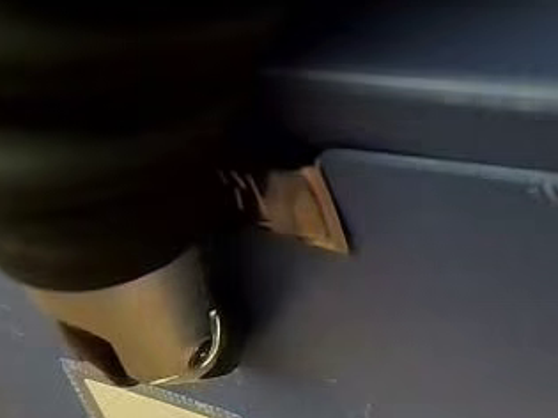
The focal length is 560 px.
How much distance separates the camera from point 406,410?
3.74 inches

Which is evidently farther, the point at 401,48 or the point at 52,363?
the point at 52,363

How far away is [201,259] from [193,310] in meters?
0.01

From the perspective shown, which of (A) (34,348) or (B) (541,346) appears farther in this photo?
(A) (34,348)

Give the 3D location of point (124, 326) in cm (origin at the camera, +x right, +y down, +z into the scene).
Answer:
(-2.4, 1.9, 9.2)

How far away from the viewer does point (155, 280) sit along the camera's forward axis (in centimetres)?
8.4

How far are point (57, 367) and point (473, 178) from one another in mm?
115

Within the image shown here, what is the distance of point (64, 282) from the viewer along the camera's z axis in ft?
0.28

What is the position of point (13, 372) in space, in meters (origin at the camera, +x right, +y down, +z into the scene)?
(-0.070, 0.044, 0.156)

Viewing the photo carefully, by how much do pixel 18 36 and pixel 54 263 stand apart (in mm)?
33

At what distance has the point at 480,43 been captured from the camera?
68 mm

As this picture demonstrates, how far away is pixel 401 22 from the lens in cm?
7.4

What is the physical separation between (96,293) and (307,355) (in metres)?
0.04

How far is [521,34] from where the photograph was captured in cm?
6.8

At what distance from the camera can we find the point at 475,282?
7.7 cm

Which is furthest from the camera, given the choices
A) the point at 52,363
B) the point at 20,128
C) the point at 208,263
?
the point at 52,363

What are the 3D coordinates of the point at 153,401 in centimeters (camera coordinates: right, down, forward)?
(-2.8, 4.3, 12.7)

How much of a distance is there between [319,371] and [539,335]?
4.0cm

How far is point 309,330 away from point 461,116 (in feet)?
0.15

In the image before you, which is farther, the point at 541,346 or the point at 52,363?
the point at 52,363

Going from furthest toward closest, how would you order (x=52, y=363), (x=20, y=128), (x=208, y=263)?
1. (x=52, y=363)
2. (x=208, y=263)
3. (x=20, y=128)

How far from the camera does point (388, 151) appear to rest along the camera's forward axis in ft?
0.24

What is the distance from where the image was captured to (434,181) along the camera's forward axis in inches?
2.82
